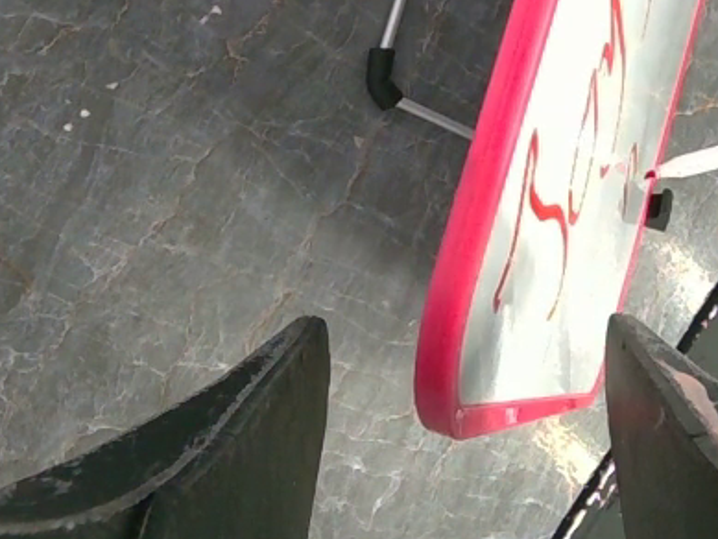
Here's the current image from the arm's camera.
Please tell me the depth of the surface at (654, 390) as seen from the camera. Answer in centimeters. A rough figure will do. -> Looks like 10 cm.
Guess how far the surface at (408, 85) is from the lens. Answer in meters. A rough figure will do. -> 0.34 m or so.
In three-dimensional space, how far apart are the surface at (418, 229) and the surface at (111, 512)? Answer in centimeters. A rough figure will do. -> 29 cm or so.
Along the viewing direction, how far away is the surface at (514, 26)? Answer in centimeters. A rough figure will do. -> About 12 cm.
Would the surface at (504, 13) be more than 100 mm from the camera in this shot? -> Yes.
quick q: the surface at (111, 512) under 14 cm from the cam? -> Yes.
